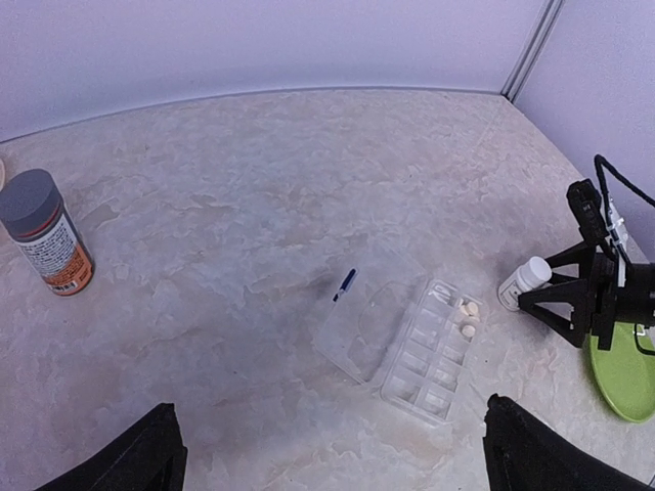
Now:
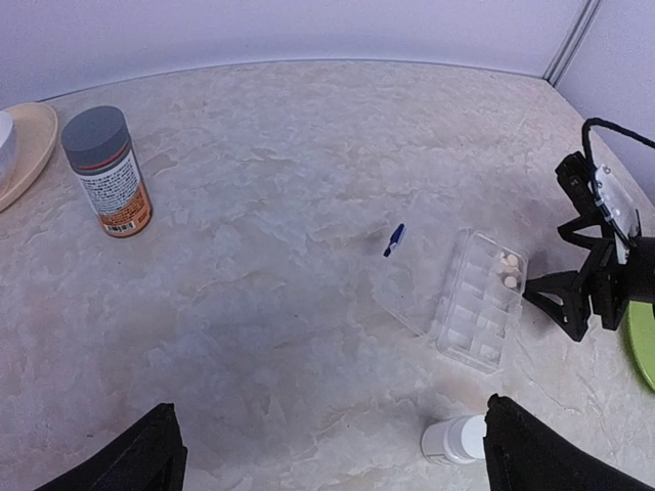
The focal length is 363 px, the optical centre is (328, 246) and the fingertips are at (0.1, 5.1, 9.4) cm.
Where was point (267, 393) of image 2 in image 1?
[209, 450]
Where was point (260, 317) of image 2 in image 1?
[199, 375]
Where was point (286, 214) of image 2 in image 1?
[224, 265]
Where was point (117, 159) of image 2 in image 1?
[49, 224]
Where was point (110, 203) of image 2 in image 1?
[48, 266]
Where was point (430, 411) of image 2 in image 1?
[374, 462]
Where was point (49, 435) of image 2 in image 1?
out of view
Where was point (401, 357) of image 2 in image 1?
[343, 409]
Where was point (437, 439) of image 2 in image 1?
out of view
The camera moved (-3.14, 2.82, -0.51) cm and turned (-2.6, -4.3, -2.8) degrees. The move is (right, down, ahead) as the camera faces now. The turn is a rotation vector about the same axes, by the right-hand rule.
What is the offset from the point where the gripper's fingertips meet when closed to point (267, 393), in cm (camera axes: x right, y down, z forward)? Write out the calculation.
Match in image 1: (209, 450)
Lens distortion: too large to triangulate
Depth by eye ~ 23.8 cm
Right of the camera ~ -4.3 cm
Down from the camera ~ 10.3 cm
Offset = (right, down, depth) - fingertips = (-4.3, 10.3, 23.8) - (0.1, 5.1, 9.4) = (-4.4, 5.2, 14.4) cm
Between the fingers? no
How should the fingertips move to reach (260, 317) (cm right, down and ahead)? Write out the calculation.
Match in image 1: (199, 375)
Lens distortion: too large to triangulate
Depth by eye ~ 27.0 cm
Right of the camera ~ -5.2 cm
Down from the camera ~ 5.5 cm
Offset = (right, down, depth) - fingertips = (-5.2, 5.5, 27.0) - (0.1, 5.1, 9.4) = (-5.3, 0.4, 17.6) cm
Between the fingers? no
